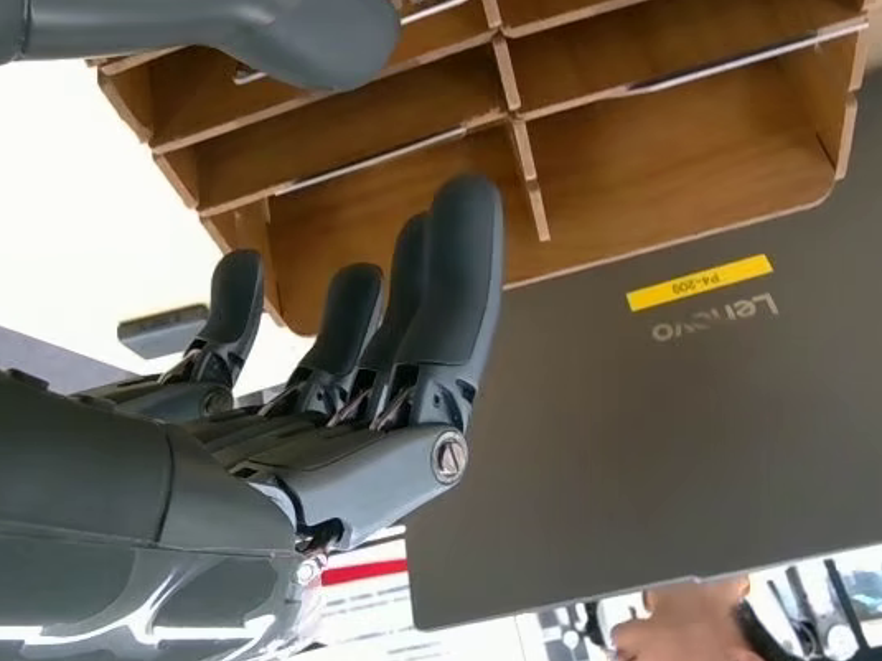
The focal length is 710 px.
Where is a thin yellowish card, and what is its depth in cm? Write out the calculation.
Position in the image: (750, 267)
Edges: (627, 302), (768, 263)
Size in pixels = √((768 - 627)² + (302 - 263)²) = 146 px
True size ≈ 7.4 cm
Depth = focal length × true size / size in pixels = 710 × 7.4 / 146 = 36.0 cm
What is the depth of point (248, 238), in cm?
25.2
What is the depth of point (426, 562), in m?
0.348
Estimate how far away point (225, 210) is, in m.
0.223
